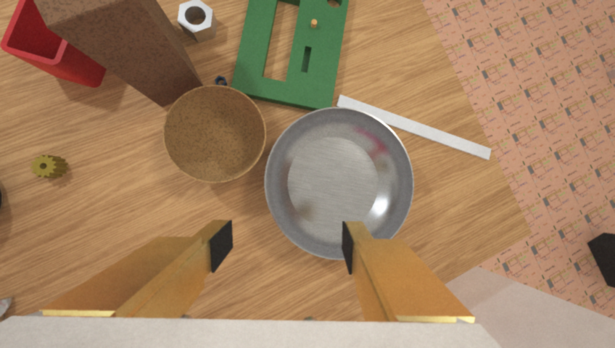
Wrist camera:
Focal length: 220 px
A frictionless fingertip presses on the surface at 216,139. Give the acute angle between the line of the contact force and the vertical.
0 deg
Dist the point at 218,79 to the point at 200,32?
2.2 inches
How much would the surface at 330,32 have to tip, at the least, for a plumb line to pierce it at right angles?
0 deg
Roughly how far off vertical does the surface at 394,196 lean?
39 deg
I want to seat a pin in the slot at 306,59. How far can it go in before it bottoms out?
0.4 inches
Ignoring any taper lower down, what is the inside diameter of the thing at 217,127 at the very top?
4.0 inches
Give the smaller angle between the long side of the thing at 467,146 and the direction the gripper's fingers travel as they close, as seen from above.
17 deg
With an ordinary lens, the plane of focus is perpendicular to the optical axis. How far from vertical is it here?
82 deg
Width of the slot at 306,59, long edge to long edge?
0.3 inches
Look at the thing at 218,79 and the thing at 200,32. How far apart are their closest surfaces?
2.1 inches
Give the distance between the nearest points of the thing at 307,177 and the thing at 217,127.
0.3 inches
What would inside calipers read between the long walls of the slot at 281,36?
1.2 inches
